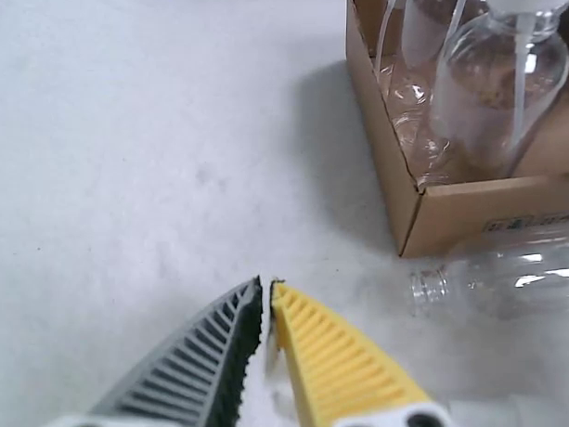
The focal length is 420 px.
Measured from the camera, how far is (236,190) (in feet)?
0.742

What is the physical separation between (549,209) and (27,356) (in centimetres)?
23.0

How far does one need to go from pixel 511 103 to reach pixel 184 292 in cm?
15.5

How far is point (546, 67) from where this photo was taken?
13.2 centimetres

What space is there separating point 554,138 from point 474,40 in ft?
0.373

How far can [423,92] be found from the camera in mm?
235

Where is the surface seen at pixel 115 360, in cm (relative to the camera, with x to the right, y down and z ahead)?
(-7.4, 6.4, 18.5)

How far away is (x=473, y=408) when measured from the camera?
0.528 ft

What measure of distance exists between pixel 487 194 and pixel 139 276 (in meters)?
0.158

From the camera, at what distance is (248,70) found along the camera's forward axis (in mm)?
277

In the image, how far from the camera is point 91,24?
1.058 feet

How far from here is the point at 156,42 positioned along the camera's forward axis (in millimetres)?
302

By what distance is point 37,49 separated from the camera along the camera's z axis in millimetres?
312

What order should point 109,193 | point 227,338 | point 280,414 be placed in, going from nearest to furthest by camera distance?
point 227,338 → point 280,414 → point 109,193

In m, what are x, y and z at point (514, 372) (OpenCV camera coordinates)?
(0.091, 0.063, 0.166)

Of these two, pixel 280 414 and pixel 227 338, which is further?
pixel 280 414

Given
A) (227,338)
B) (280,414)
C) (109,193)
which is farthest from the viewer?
(109,193)

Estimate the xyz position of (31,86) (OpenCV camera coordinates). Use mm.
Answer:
(-174, -87, 290)

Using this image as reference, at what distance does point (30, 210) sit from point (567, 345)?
269mm

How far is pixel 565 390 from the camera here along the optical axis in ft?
0.527

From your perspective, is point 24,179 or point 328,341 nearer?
point 328,341

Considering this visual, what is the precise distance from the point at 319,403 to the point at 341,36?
255mm

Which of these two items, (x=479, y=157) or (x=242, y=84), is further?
(x=242, y=84)
